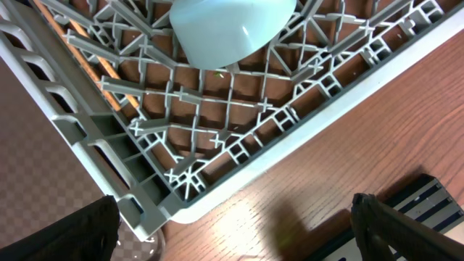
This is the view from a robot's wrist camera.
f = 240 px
How much reach is still needed along the approach axis to get level with the grey dishwasher rack at (109, 130)? Report lengths in centimeters. Use a full sentence.
Counting only the direction the gripper points, the grey dishwasher rack at (109, 130) is ahead of the jaw tips by 17.2 cm.
How much reach is still needed along the approach axis to get level with the chopsticks at (109, 69)? Report lengths in centimeters. Use a full sentence.
Counting only the direction the gripper points, the chopsticks at (109, 69) are ahead of the jaw tips by 22.1 cm.
Give me the side offset to the chopsticks at (109, 69), measured from the fingertips. Report lengths in centimeters. Use a full sentence.
In the left-right direction, the chopsticks at (109, 69) are displaced from the claw by 15.0 cm to the left.
Could you work out how far sideways the hand has to go to line up with the grey dishwasher rack at (109, 130)? Report lengths in centimeters. Use a full sentence.
I need to move sideways to line up with the grey dishwasher rack at (109, 130), and the move is 14.0 cm to the left.
On the wrist camera, does the arm need to shift up or down to be pointed dead at the chopsticks at (109, 69)? Use a full sentence.
For pointing at the chopsticks at (109, 69), the required shift in the wrist image is up.
